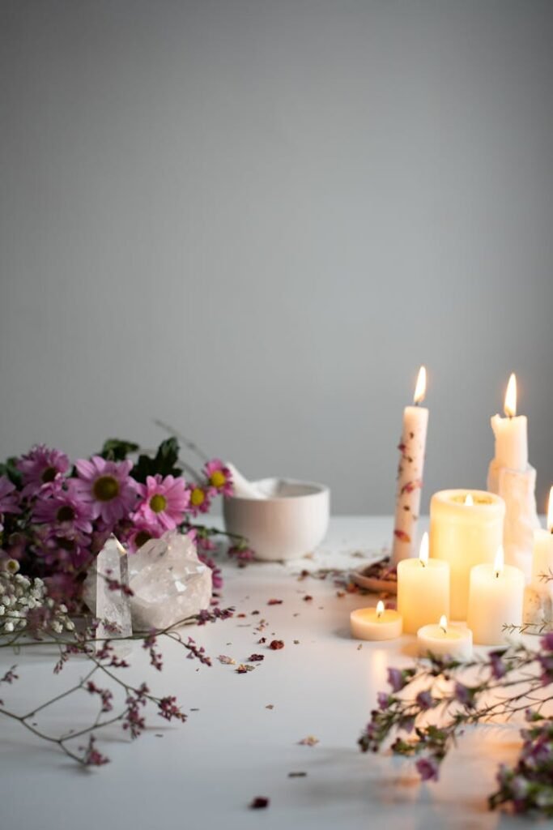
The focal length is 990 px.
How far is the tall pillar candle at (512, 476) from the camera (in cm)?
120.7
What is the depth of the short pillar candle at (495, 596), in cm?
106.7
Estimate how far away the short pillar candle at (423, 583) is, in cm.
110.4
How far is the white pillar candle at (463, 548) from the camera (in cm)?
114.6
